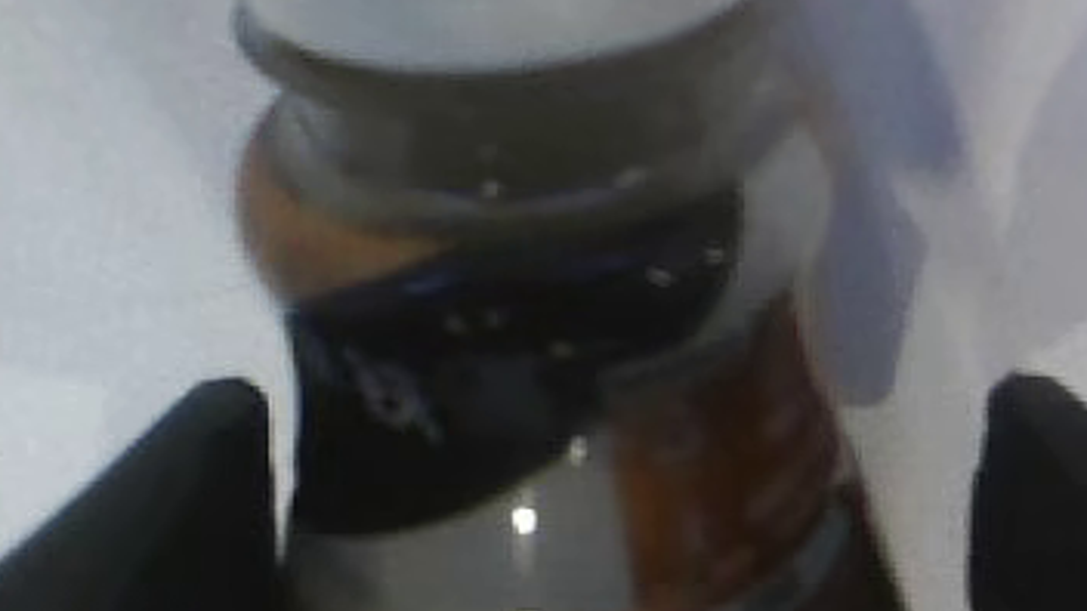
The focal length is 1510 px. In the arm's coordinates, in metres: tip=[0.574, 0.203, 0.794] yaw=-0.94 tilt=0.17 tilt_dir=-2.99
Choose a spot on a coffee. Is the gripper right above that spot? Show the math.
Coffee: at (538, 479)
Where the gripper would land: (626, 488)
Offset right in the image: about -0.004 m
Offset up in the image: about 0.025 m
Image right, in the arm's axes = (cos(yaw), sin(yaw)) = (cos(-0.94), sin(-0.94)) = (0.590, -0.808)
Image up, in the arm's axes = (-sin(yaw), cos(yaw)) = (0.808, 0.590)
Move = offset right * image right + offset up * image up = -0.004 * (0.590, -0.808) + 0.025 * (0.808, 0.590) = (0.018, 0.018) m
New position = tip + move = (0.574, 0.203) + (0.018, 0.018) = (0.592, 0.221) m
Length of the move = sqrt(0.018^2 + 0.018^2) = 0.025 m
Lined up (within 0.02 m)? 0.025 >= 0.02, so no
